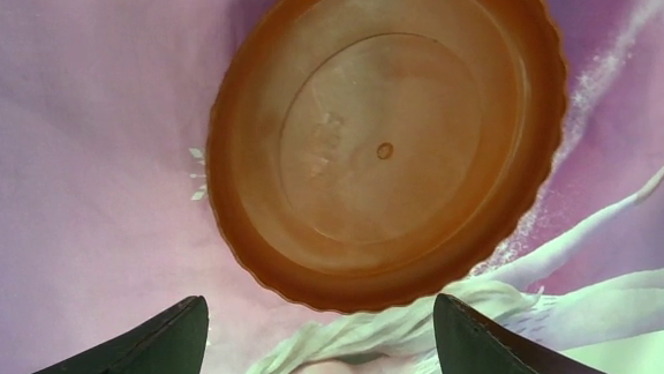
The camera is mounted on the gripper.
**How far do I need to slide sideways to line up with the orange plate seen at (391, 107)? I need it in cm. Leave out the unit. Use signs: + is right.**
3.3

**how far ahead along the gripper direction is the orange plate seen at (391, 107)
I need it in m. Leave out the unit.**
0.103

